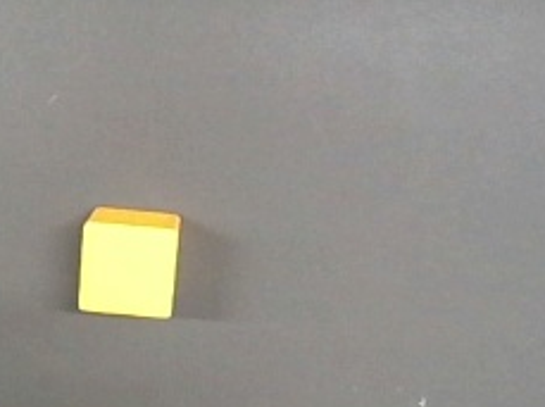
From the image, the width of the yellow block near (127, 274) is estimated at 5.0 cm.
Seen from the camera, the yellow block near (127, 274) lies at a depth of 50.0 cm.
